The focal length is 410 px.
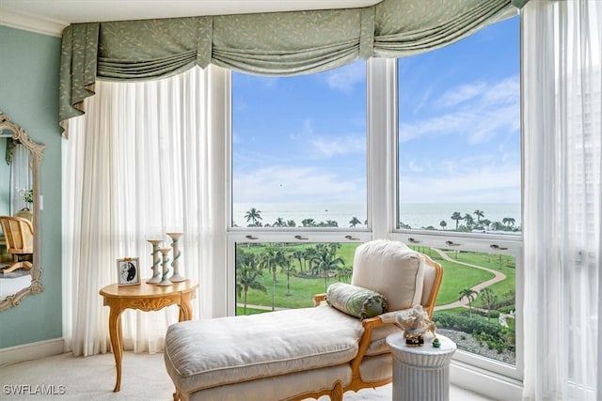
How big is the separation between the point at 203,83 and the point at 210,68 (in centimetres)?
13

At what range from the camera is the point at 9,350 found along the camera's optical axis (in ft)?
10.1

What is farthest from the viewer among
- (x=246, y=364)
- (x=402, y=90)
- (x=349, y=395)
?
(x=402, y=90)

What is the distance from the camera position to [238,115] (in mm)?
3396

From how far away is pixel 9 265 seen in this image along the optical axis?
3.09 metres

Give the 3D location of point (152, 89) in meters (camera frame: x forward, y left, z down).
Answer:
(3.34, 1.20, -0.90)

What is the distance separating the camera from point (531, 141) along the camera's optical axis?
221 cm

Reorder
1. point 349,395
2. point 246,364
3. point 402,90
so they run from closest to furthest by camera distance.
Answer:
point 246,364 < point 349,395 < point 402,90

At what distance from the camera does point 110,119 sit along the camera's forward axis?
3.31m

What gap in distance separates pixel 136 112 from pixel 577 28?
117 inches

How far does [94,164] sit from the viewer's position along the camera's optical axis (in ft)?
10.7

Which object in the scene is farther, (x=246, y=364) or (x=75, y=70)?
(x=75, y=70)

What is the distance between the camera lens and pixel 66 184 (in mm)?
3357

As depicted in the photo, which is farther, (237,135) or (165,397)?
(237,135)

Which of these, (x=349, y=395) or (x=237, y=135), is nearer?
(x=349, y=395)

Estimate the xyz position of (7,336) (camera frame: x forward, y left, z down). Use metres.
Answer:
(3.10, 2.20, 1.02)

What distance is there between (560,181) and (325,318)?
143cm

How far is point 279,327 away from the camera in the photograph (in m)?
2.27

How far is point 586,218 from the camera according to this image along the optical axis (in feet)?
6.47

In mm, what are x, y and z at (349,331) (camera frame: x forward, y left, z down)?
(2201, -258, 696)

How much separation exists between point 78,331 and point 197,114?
1951 millimetres

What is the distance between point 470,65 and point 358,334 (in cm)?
186

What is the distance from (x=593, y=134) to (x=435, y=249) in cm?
123
